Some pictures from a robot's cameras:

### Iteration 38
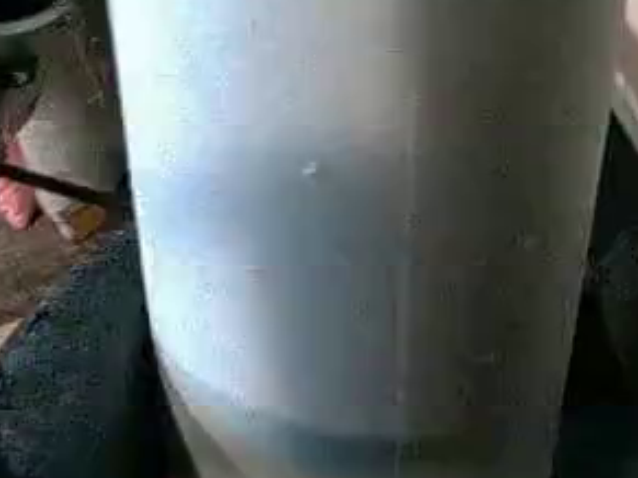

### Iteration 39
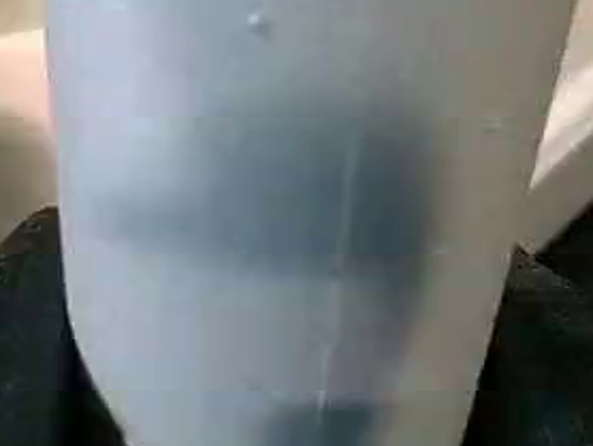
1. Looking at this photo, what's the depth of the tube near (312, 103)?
6.2 centimetres.
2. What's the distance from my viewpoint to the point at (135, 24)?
6.2 centimetres.
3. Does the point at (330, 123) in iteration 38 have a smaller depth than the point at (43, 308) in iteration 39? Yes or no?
Yes.
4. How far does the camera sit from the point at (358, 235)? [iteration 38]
6.4 centimetres.
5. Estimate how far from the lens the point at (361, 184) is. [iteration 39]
6.5 centimetres.
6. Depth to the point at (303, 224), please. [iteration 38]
6.4 centimetres.
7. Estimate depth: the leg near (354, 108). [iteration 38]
5.9 centimetres.
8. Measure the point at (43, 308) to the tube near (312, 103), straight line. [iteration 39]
3.7 centimetres.
